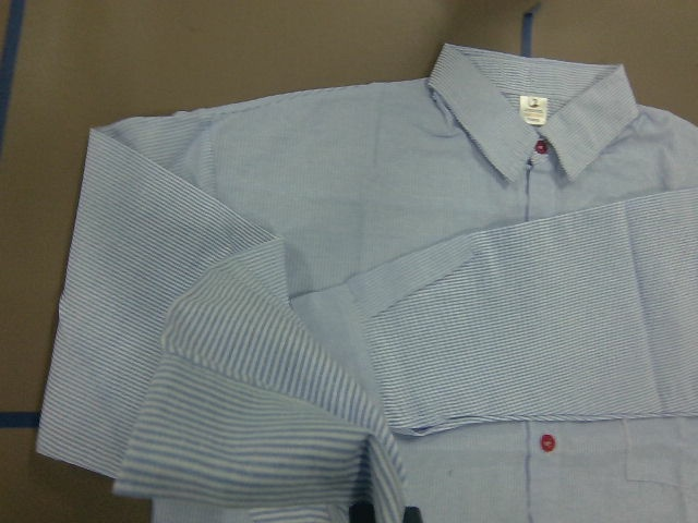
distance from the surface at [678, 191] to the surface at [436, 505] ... 34 cm
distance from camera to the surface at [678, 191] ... 45 cm
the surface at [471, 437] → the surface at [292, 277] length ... 18 cm
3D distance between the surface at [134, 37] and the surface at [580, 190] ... 37 cm
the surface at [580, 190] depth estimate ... 43 cm
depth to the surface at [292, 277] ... 36 cm
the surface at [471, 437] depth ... 37 cm
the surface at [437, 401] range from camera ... 37 cm
